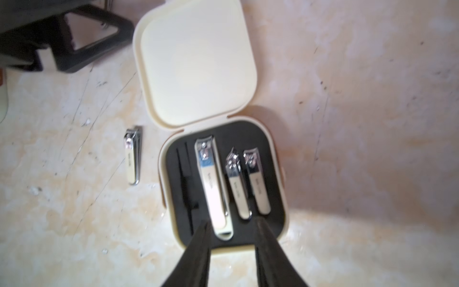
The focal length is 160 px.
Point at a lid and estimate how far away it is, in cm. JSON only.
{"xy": [195, 62], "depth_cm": 15.4}
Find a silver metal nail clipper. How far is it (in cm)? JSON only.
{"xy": [251, 153], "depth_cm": 14.0}
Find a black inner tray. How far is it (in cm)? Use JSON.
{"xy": [241, 135], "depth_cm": 14.1}
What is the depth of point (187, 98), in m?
0.16
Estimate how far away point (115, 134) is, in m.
0.19
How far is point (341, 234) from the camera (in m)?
0.14
